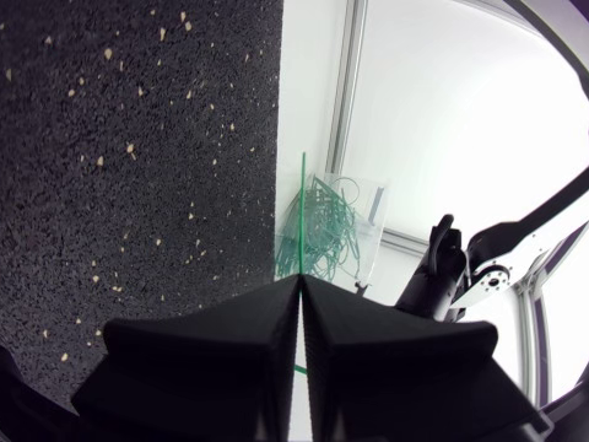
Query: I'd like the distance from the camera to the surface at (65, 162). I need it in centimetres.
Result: 9.8 centimetres
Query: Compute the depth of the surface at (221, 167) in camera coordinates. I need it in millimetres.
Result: 241 millimetres
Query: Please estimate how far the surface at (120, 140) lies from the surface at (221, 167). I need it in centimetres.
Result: 11.7 centimetres
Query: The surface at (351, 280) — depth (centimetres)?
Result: 42.3 centimetres
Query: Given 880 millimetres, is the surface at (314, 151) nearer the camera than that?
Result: Yes
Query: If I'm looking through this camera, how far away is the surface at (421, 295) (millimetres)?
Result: 251 millimetres
